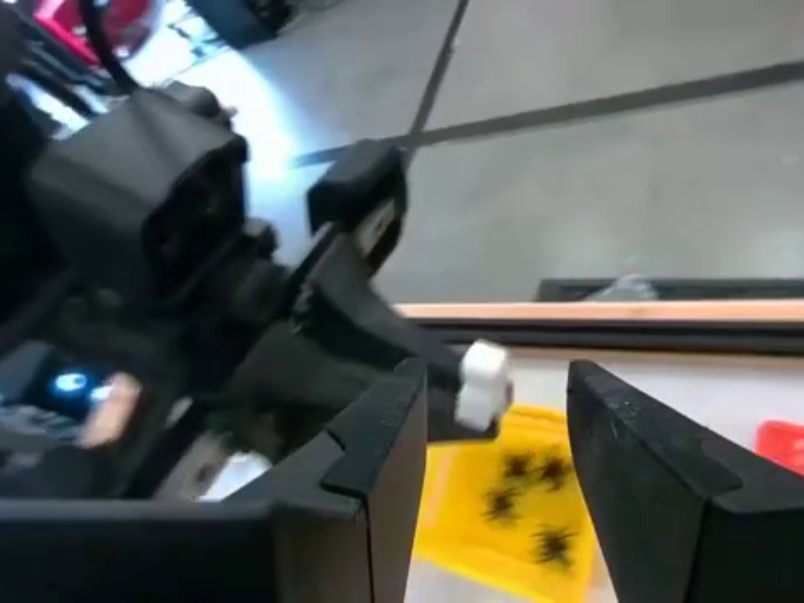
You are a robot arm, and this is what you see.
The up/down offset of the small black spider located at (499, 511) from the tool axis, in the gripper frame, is 231 mm down.
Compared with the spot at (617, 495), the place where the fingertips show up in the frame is higher.
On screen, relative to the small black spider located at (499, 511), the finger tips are higher.
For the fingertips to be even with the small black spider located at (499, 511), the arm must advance 227 mm.
